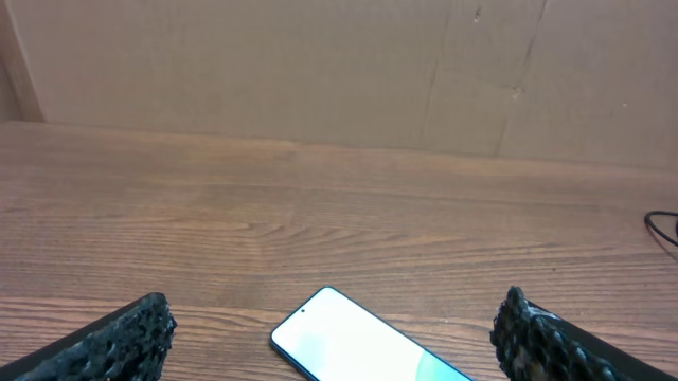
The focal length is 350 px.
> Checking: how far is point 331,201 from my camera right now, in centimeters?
around 45.3 cm
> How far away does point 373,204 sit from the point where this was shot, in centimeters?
around 45.4 cm
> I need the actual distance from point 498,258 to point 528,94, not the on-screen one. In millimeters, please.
around 346 mm
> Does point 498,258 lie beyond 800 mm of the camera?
no
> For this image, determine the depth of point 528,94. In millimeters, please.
around 583 mm
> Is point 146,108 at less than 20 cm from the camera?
no
